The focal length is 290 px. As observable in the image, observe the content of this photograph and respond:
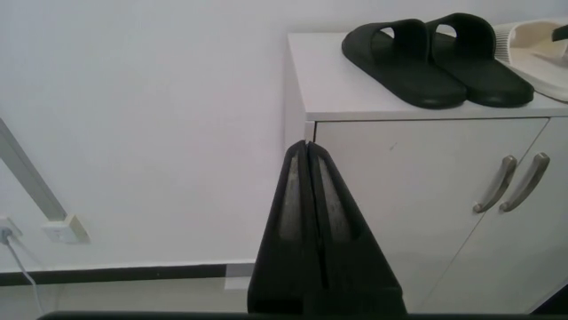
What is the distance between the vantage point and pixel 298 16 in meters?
0.482

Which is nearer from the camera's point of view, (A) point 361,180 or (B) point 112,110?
(A) point 361,180

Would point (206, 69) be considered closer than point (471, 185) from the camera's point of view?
No

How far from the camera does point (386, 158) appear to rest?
0.306 meters

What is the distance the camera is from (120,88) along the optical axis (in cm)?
52.6

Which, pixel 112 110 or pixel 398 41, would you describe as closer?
pixel 398 41

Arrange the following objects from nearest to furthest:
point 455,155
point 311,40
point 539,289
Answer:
point 455,155 → point 311,40 → point 539,289

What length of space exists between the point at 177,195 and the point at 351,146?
522mm

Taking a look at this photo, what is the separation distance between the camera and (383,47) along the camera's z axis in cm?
36.9

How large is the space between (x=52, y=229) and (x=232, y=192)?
0.450 meters

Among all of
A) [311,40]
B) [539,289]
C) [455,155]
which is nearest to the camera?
[455,155]

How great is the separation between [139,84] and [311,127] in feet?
1.319

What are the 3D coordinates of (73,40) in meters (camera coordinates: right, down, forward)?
(-0.345, -0.202, 0.472)

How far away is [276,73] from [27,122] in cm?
49.0

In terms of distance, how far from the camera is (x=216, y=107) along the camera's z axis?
563mm

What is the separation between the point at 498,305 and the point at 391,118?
1.869 ft

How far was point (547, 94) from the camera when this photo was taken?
1.037ft

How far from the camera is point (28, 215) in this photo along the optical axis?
27.40 inches

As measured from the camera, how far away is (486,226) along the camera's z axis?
16.10 inches

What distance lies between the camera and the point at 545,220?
0.418 m

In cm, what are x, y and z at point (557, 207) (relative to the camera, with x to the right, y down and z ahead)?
(39.4, 6.4, 40.1)

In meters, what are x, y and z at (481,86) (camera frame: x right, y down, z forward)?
(0.203, -0.077, 0.287)

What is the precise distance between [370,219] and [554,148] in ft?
0.738
